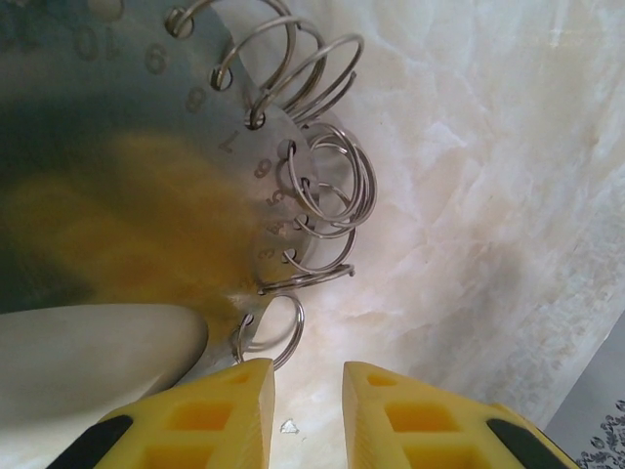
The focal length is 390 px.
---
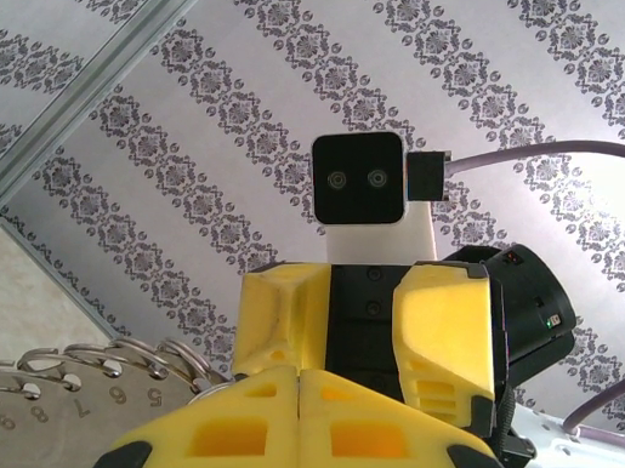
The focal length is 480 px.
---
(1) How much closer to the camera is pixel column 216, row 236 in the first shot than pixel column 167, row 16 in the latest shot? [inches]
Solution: 22.3 in
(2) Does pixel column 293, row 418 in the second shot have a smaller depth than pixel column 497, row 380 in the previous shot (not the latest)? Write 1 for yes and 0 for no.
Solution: 1
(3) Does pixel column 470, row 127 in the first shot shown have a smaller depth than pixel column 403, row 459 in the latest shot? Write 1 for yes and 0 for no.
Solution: 0
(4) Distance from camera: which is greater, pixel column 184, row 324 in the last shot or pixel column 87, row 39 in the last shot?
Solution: pixel column 184, row 324 in the last shot
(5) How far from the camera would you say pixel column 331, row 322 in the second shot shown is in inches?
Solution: 8.1 in
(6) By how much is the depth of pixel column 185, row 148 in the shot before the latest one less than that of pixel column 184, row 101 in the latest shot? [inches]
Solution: 24.4 in
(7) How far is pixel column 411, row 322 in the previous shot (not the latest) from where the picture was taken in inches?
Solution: 6.0 in
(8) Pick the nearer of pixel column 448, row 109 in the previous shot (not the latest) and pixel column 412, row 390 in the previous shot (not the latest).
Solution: pixel column 412, row 390 in the previous shot (not the latest)
